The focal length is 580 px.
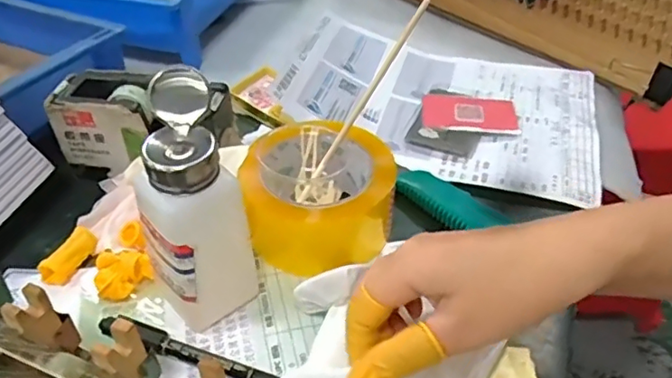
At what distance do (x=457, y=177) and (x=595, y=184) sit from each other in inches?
4.39

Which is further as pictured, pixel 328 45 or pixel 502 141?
pixel 328 45

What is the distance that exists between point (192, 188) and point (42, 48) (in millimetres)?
350

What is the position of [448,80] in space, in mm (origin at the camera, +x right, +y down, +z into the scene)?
(113, -109, 588)

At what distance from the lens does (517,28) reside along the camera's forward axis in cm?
64.6

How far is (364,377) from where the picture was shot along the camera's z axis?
0.902ft

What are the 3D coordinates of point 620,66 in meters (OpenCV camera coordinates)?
(0.285, -0.122, 0.584)

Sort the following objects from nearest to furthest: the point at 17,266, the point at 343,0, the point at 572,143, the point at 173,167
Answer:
the point at 173,167, the point at 17,266, the point at 572,143, the point at 343,0

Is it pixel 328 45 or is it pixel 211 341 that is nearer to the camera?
pixel 211 341

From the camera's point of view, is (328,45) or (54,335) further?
(328,45)

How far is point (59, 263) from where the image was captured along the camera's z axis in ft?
1.305

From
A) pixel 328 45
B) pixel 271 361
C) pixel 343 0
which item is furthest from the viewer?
pixel 343 0

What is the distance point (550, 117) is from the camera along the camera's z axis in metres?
0.542

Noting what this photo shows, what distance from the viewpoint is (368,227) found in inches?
16.44

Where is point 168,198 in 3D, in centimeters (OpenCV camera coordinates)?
(-9.1, 0.5, 31.8)

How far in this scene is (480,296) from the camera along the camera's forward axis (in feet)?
0.890

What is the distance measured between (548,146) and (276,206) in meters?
0.259

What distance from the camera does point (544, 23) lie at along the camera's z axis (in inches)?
24.46

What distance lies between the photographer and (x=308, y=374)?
1.029 feet

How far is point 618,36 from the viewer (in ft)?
1.903

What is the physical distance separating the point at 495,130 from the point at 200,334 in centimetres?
30.9

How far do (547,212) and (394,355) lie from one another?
0.237 metres

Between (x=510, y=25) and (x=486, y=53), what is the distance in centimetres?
3.9
